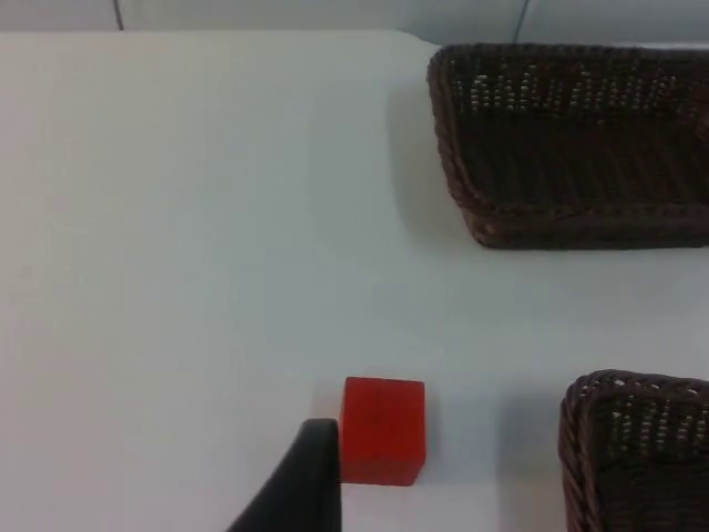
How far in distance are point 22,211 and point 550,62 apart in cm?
43.8

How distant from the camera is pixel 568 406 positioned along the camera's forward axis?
1.298ft

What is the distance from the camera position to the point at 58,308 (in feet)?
1.550

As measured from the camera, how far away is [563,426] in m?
0.390

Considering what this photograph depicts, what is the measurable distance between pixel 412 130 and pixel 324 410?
282mm

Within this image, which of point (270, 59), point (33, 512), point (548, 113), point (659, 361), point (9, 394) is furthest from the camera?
point (270, 59)

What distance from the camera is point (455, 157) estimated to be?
489 mm

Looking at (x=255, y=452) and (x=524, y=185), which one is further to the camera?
(x=524, y=185)

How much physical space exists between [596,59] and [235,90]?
315 mm

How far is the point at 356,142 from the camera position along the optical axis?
23.35 inches

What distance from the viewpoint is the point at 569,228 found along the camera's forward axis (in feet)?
1.589

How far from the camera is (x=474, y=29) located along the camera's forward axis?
701mm

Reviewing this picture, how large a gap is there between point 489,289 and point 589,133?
19.1 cm

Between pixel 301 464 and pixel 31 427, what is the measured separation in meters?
0.385

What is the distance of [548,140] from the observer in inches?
23.24

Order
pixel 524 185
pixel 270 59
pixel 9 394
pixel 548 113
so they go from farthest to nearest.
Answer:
1. pixel 270 59
2. pixel 548 113
3. pixel 524 185
4. pixel 9 394

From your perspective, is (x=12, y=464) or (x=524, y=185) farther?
(x=524, y=185)

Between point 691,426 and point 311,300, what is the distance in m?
0.261

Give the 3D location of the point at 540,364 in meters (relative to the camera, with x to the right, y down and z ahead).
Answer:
(0.128, 0.060, 0.481)

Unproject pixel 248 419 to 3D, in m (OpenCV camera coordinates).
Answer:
(-0.071, 0.091, 0.439)

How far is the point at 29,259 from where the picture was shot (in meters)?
0.493

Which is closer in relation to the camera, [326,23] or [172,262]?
[172,262]

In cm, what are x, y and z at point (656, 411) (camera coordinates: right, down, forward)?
(18.0, 8.1, 41.6)
